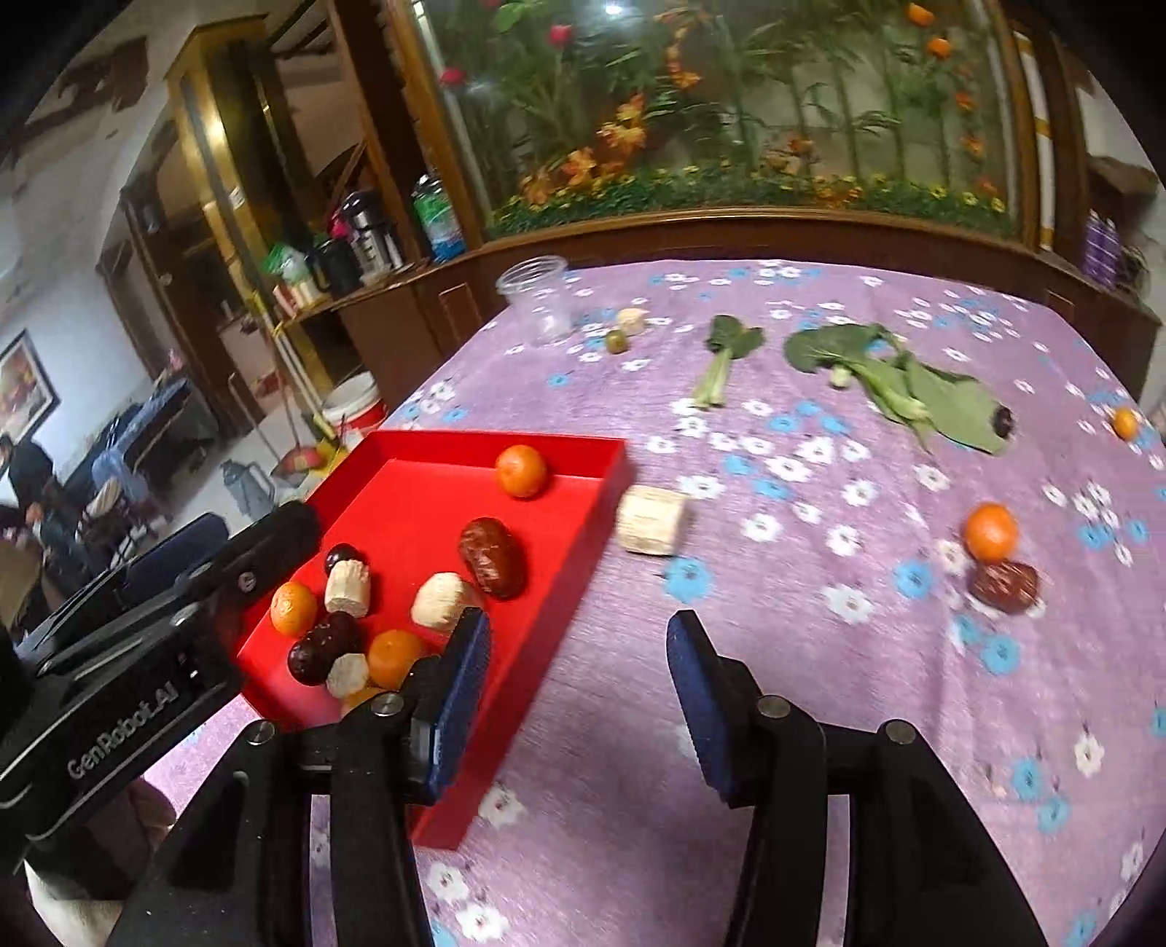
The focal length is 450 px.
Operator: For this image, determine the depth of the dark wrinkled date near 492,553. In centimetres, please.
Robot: 23.2 cm
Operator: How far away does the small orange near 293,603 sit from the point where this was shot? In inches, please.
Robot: 9.3 in
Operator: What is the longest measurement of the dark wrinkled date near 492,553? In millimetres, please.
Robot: 48 mm
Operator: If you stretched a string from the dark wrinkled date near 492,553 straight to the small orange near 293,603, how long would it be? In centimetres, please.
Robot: 13.8 cm
